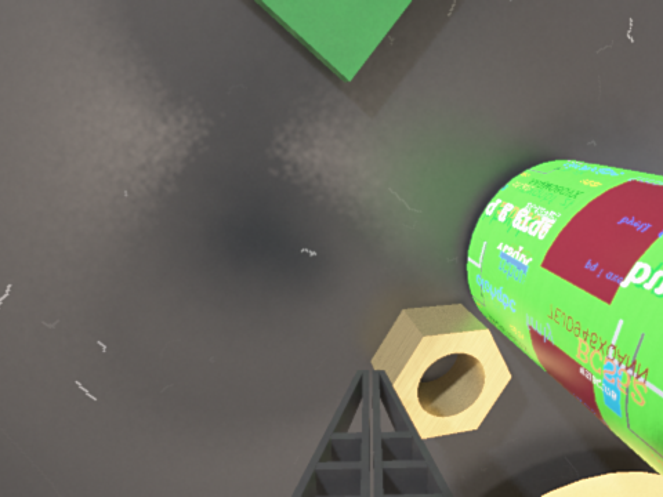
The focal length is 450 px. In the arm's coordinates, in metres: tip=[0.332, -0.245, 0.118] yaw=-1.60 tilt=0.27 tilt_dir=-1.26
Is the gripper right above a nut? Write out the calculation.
Nut: pixel (456, 387)
Where the gripper would land: (343, 319)
Gap right in the image ≈ 0.039 m
Gap up in the image ≈ -0.028 m
Image right, in the arm's axes = (cos(yaw), sin(yaw)) = (cos(-1.60), sin(-1.60)) = (-0.029, -1.000)
Image up, in the arm's axes = (-sin(yaw), cos(yaw)) = (1.000, -0.029)
Move = gap right * image right + gap up * image up = 0.039 * (-0.029, -1.000) + (-0.028) * (1.000, -0.029) = (-0.029, -0.038) m
New position = tip + move = (0.332, -0.245) + (-0.029, -0.038) = (0.303, -0.283) m
Length of the move = sqrt((-0.029)^2 + (-0.038)^2) = 0.048 m
Lined up (within 0.02 m)? 0.048 >= 0.02, so no
